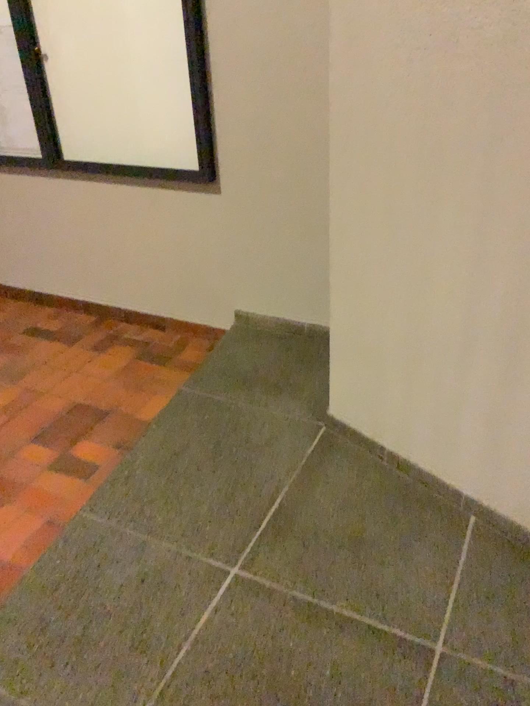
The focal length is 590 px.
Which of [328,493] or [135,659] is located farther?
[328,493]

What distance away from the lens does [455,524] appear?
1.80 metres

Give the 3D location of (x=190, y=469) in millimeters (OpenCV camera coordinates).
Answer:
(-260, 438, 2084)

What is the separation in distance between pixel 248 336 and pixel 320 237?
0.60m

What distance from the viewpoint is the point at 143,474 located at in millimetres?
2070

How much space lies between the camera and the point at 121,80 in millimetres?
2709

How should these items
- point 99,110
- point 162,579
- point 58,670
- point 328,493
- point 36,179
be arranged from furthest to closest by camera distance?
point 36,179 > point 99,110 > point 328,493 > point 162,579 > point 58,670

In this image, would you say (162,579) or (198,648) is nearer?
(198,648)

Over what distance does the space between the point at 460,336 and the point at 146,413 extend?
1524 mm

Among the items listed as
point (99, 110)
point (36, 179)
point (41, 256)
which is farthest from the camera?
point (41, 256)

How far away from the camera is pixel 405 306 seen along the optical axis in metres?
1.76

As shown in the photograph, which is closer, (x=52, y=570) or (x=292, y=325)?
(x=52, y=570)

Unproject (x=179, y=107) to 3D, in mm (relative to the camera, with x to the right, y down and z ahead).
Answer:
(-379, -1068, 2641)

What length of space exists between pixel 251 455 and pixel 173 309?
1.33 m

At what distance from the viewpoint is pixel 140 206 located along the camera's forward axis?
303 cm

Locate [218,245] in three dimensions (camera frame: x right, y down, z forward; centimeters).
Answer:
(-23, -49, 291)

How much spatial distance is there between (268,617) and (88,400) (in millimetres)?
1545

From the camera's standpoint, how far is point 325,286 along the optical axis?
9.09ft

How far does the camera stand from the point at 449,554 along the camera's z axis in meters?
1.71

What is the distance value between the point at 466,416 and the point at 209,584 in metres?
0.88

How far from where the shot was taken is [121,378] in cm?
292

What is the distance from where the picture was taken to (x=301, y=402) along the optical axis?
2.40m

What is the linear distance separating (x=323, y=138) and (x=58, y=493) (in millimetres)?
1746
